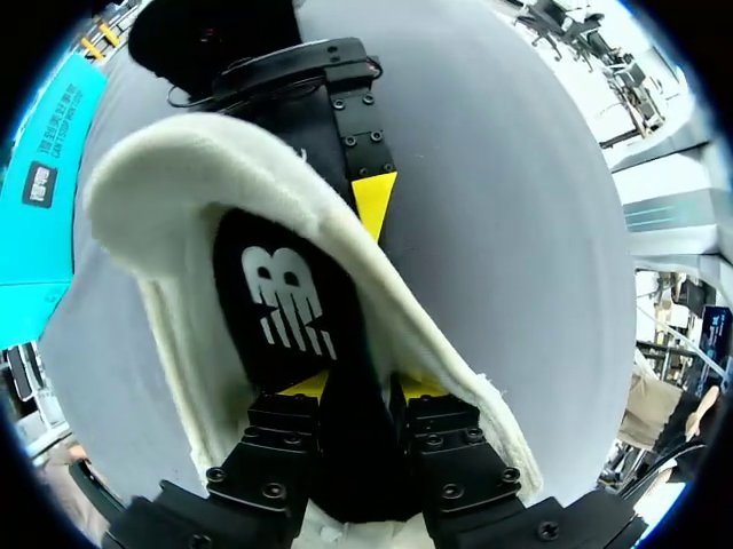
- Which is farther out, the spot at pixel x=504, y=273 or the spot at pixel x=356, y=185?
- The spot at pixel x=504, y=273
- camera to the spot at pixel x=433, y=96 longer than camera to the spot at pixel x=367, y=124? Write 1 for yes and 0 for no.
- 1
- Which of the two, the spot at pixel x=333, y=92 or the spot at pixel x=507, y=391, is further from the camera?
- The spot at pixel x=507, y=391
- How far away does the spot at pixel x=509, y=327 sit from the point where this was shot?
- 150 mm
